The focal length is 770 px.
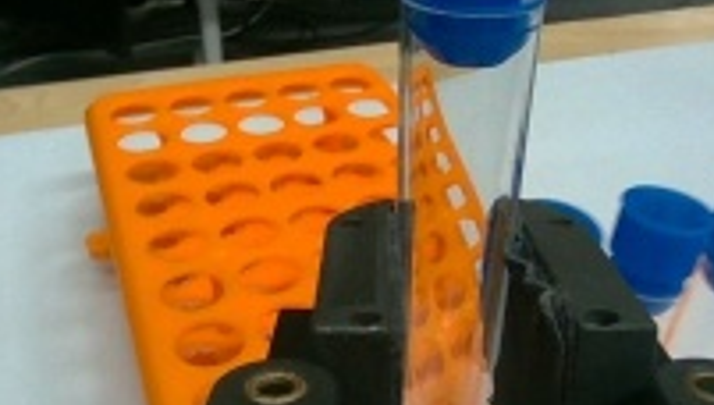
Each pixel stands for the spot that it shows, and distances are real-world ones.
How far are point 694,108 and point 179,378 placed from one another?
350 millimetres

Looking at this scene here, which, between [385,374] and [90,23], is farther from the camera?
[90,23]

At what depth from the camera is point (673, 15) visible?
60.7 centimetres

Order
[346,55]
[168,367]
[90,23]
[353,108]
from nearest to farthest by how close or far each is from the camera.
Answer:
1. [168,367]
2. [353,108]
3. [346,55]
4. [90,23]

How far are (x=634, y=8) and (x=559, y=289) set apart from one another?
250.5 cm

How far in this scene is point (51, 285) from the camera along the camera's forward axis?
11.58 inches

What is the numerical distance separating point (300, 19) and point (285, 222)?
1.95 m

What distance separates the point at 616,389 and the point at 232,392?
1.45 inches

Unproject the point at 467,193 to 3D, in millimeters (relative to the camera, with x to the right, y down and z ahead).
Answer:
(11, -1, 74)

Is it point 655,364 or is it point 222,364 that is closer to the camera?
point 655,364

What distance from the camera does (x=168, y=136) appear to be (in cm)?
29.4

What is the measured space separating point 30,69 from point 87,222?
1670mm

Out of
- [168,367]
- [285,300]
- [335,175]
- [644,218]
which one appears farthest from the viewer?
[335,175]

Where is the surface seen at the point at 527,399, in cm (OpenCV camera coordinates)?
(1.8, 2.1, 8.2)

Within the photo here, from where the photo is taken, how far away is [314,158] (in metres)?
0.28

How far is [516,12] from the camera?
0.07 m

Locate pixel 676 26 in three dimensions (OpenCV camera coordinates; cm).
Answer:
(24.5, -13.4, 59.0)

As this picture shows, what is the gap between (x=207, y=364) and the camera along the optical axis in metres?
0.20

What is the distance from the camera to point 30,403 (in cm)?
24.7

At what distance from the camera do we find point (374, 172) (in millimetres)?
279

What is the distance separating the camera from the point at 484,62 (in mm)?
67

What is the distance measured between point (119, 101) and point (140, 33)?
1819 mm
